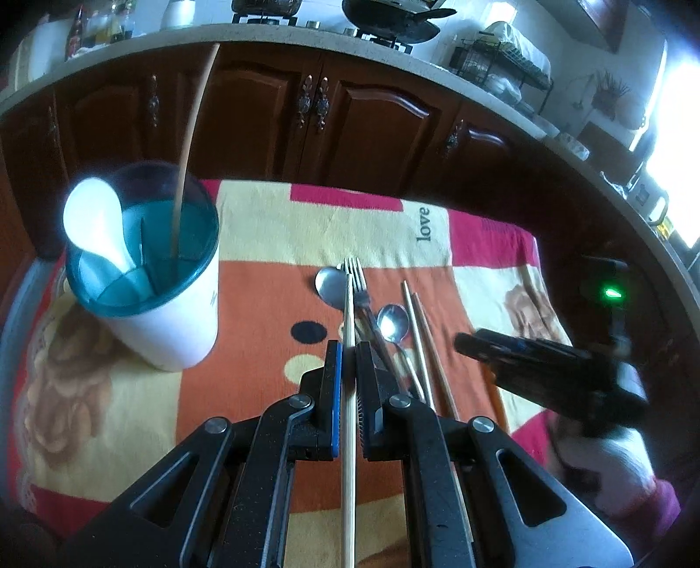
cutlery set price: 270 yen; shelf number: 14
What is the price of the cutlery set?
270 yen
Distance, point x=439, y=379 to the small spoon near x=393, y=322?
82 millimetres
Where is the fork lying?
The fork is lying on the patterned cloth, next to the metal spoons.
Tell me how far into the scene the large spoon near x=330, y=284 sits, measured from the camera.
306 millimetres
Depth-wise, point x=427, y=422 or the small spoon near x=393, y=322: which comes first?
point x=427, y=422
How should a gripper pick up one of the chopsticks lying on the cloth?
Pinch it gently near the middle.
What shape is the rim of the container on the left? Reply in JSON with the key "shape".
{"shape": "round"}
